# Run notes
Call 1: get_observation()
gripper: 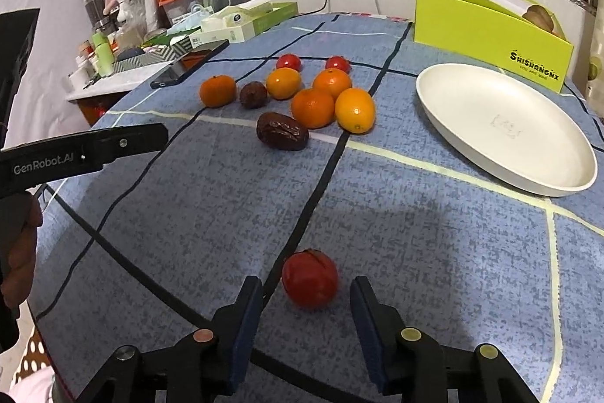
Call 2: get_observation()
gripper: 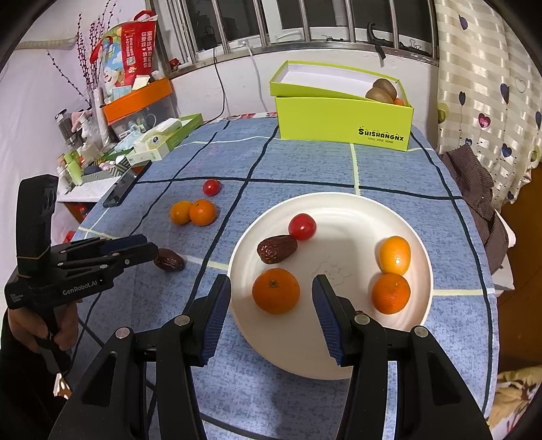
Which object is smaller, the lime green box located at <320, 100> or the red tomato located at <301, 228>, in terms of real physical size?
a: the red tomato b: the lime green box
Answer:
a
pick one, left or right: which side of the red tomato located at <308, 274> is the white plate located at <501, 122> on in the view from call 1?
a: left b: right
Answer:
b
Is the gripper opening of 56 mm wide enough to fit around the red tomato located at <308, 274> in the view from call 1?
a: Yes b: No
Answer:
a
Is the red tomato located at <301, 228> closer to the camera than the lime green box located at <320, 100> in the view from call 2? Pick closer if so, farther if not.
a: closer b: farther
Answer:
a
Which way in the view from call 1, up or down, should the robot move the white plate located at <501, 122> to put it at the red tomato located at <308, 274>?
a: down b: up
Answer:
a
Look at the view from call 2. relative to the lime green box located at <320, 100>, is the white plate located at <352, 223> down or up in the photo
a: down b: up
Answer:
a
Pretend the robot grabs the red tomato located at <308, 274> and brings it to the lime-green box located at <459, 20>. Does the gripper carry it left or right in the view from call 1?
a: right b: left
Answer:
a
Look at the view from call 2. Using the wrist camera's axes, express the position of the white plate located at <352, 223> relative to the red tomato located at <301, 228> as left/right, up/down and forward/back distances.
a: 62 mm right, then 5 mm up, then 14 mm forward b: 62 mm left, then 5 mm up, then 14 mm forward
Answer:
a
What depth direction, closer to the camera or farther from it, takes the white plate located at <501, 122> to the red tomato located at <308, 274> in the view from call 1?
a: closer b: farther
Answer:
a
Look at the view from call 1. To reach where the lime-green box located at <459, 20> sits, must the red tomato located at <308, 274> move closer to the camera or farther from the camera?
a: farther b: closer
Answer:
a
